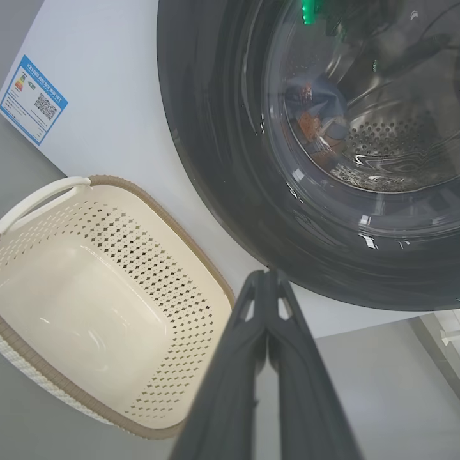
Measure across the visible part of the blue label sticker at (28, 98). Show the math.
True size ~ 7.1 cm
Opposite edges: (9, 80), (54, 122)
Apparent size = sqrt((54 - 9)**2 + (122 - 80)**2) = 62 px
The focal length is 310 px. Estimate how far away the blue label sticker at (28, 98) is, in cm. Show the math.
Depth = focal length * true size / apparent size = 310 * 7.1 / 62 = 35.5 cm
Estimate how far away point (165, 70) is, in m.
0.295
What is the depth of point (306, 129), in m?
0.418
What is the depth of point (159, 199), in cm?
43.2
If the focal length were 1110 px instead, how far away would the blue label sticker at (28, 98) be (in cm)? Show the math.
Depth = focal length * true size / apparent size = 1110 * 7.1 / 62 = 127.1 cm
